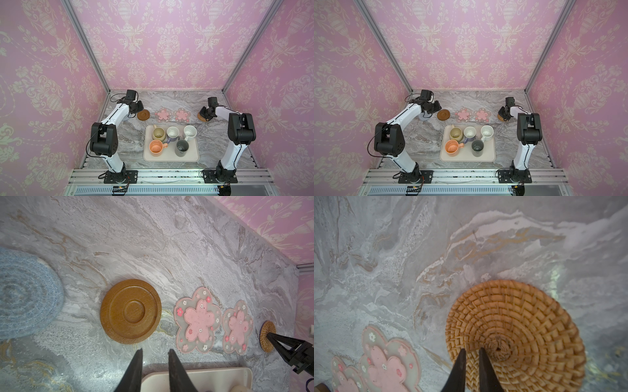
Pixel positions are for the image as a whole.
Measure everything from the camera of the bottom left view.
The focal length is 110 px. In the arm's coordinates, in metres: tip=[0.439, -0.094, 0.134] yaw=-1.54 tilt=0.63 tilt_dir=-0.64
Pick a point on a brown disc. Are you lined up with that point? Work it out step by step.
Brown disc: at (131, 311)
Where the gripper would land if it went straight down: (128, 323)
Error right in the picture ≈ 0.005 m
Error up in the picture ≈ 0.020 m
Picture right, in the arm's axes = (cos(yaw), sin(yaw)) = (cos(-1.54), sin(-1.54)) = (0.031, -1.000)
Picture up, in the arm's axes = (-sin(yaw), cos(yaw)) = (1.000, 0.031)
Move = error right * picture right + error up * picture up = 0.005 * (0.031, -1.000) + 0.020 * (1.000, 0.031) = (0.020, -0.004) m
New position = tip + move = (0.439, -0.094) + (0.020, -0.004) = (0.459, -0.098) m
Length of the move = sqrt(0.020^2 + (-0.004)^2) = 0.02040 m
Lined up (within 0.02 m)? 0.02040 >= 0.02, so no
